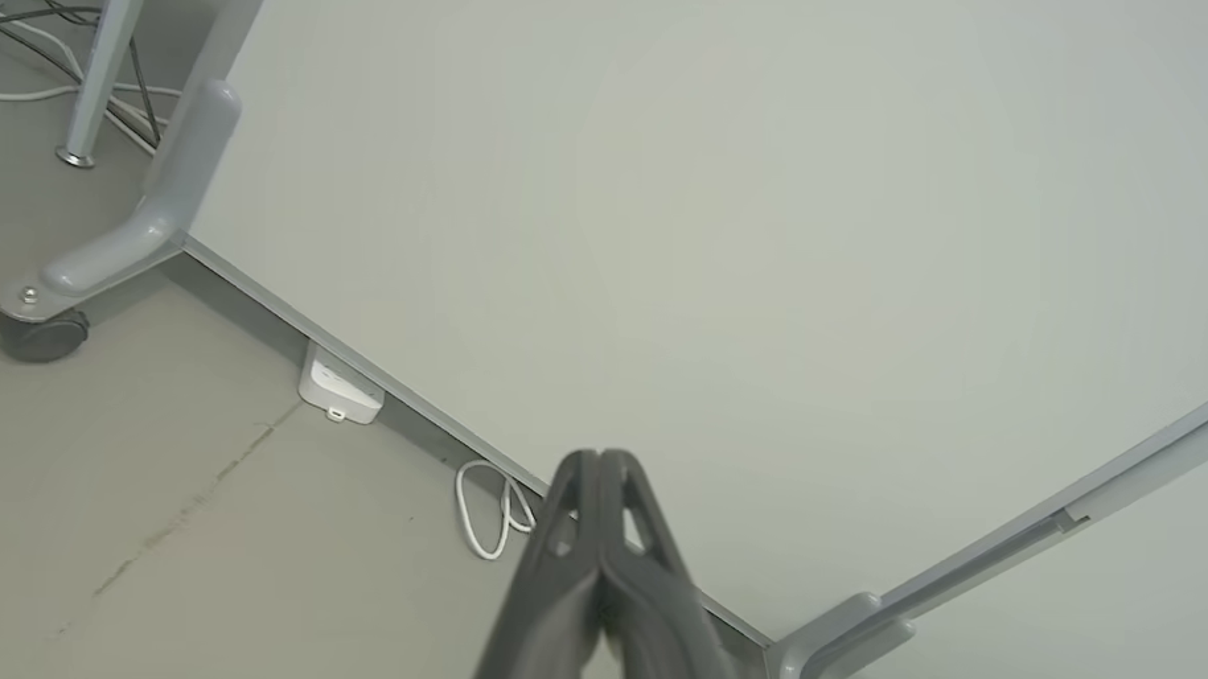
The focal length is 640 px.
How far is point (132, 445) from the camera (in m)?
0.577
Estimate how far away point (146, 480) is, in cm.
56.6
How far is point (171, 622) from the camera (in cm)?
50.9
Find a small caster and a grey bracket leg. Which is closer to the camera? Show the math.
Small caster: at (38, 342), depth ≈ 54.9 cm
Grey bracket leg: at (150, 237), depth ≈ 63.5 cm
Comparison: 54.9 < 63.5
Answer: small caster
